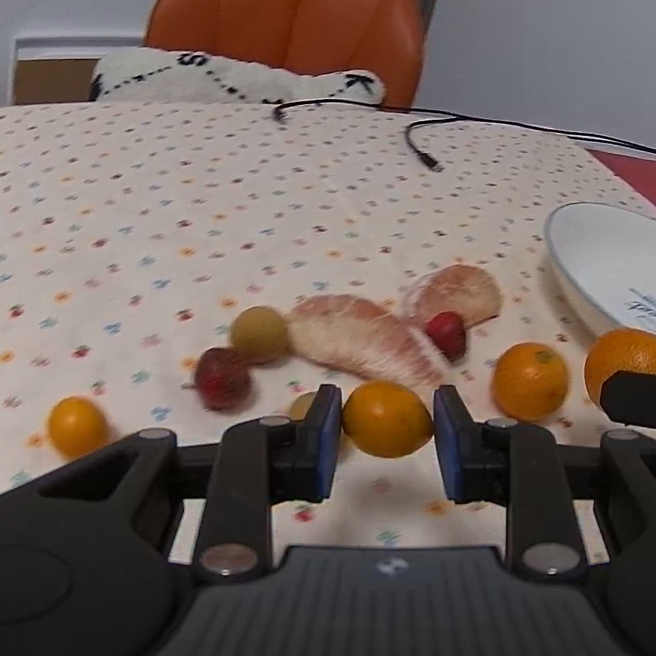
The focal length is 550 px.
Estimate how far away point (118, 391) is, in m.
0.21
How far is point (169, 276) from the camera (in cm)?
28.3
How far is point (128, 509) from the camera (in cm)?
6.6
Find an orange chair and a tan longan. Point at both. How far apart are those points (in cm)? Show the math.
Orange chair: pixel (292, 11), depth ≈ 89.9 cm
Tan longan: pixel (259, 334), depth ≈ 24.2 cm
Offset across the image ≈ 50.3 cm
Depth offset = 89.9 − 24.2 = 65.7 cm
Distance = √(offset across the image² + depth offset²) = √(50.3² + 65.7²) = 82.7 cm
